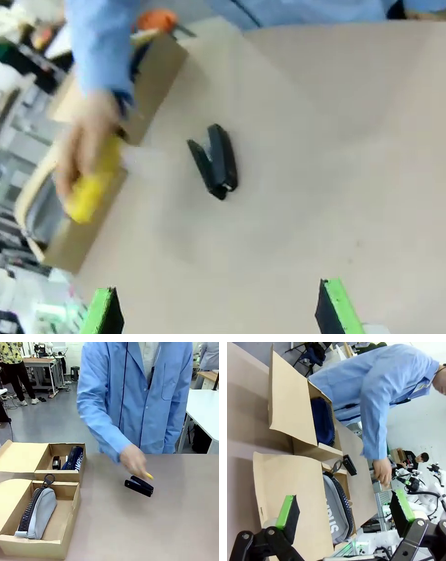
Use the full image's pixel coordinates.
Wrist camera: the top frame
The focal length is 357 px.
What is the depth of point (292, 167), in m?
0.444
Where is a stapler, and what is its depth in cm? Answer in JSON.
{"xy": [215, 160], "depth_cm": 50.7}
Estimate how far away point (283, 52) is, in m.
0.537
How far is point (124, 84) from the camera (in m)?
0.478
